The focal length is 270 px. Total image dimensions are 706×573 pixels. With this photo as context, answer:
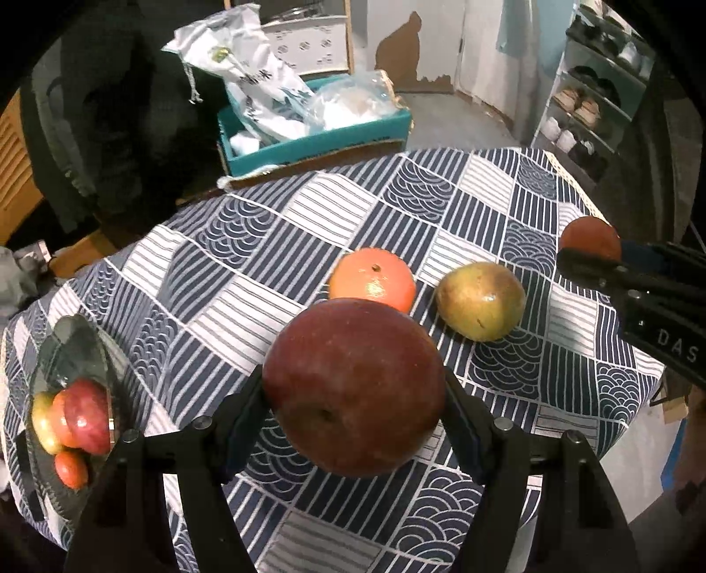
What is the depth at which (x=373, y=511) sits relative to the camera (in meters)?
0.146

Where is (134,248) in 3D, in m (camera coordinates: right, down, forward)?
(-0.252, -0.057, 0.237)

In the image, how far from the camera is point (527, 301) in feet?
0.767

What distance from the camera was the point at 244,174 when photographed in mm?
393

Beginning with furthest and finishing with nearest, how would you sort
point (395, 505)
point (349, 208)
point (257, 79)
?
point (257, 79)
point (349, 208)
point (395, 505)

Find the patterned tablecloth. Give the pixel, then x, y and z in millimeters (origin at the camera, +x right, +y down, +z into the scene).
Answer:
(247, 264), at (-100, -32, 246)

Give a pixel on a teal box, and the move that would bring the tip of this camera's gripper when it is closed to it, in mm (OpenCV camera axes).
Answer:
[308, 146], offset (-71, -288, 268)

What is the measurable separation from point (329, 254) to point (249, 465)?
0.200 meters

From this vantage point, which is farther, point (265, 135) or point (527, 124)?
point (527, 124)

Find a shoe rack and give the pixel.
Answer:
(587,102)

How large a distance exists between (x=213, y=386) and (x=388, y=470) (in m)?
0.156

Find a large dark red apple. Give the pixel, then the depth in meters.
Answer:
[353,388], 0.078 meters

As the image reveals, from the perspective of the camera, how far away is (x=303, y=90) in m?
0.462

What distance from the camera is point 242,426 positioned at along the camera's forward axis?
7.5cm

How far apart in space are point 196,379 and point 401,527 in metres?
0.190

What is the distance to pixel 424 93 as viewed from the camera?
1.326 meters

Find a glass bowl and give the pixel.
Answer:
(66, 352)

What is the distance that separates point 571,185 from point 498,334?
32.4 centimetres

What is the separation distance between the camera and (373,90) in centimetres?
38.7

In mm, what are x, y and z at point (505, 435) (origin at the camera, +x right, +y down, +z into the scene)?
(46, 41, 63)

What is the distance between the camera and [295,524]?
0.434ft

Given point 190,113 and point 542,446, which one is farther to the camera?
point 190,113

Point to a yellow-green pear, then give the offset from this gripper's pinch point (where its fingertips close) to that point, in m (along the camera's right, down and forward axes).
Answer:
(480, 300), offset (0.092, -0.033, 0.045)
